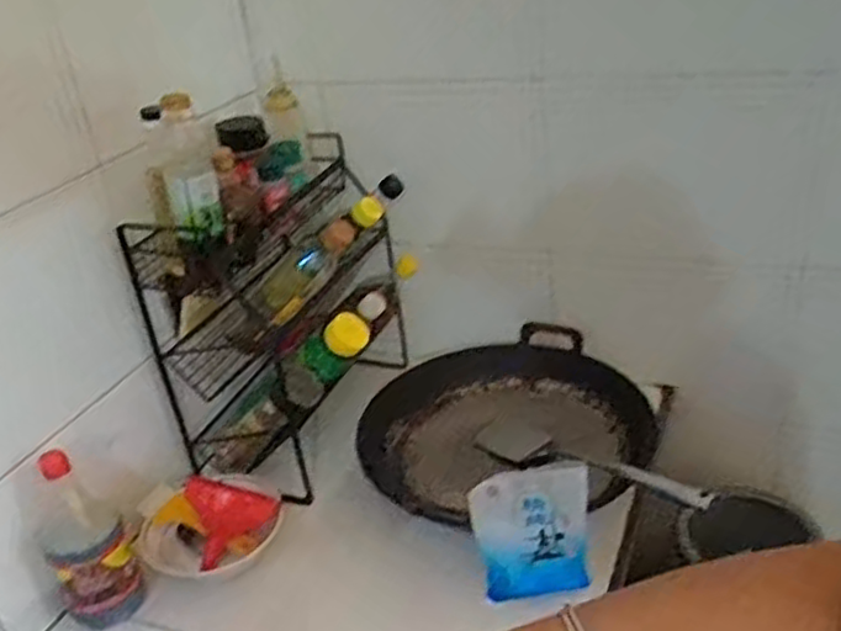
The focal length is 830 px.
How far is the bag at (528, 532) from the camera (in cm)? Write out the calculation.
Edges: (529, 468), (528, 597)
True size ≈ 13.7 cm
Size in the image = √((529 − 528)² + (597 − 468)²) = 129 px
Depth = focal length × true size / size in the image = 830 × 13.7 / 129 = 88.1 cm
